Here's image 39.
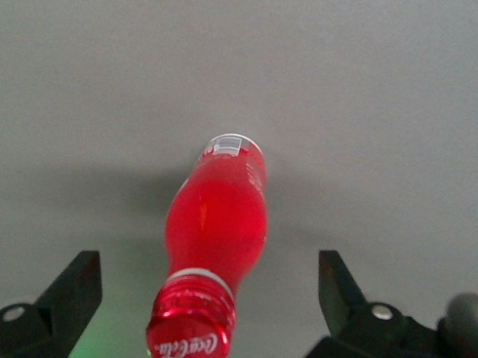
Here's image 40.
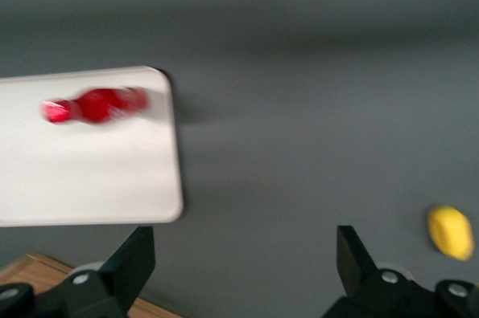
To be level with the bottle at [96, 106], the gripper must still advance 0.230 metres.
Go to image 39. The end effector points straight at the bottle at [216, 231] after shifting 0.004 metres right and 0.006 metres up.
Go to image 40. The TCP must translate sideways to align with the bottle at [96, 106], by 0.192 metres left.
